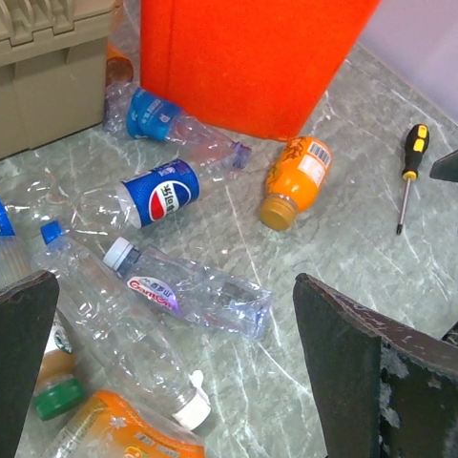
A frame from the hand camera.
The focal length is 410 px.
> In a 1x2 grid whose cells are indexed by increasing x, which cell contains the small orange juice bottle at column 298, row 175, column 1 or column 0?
Column 1.
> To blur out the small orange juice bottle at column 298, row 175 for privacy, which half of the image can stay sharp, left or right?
Left.
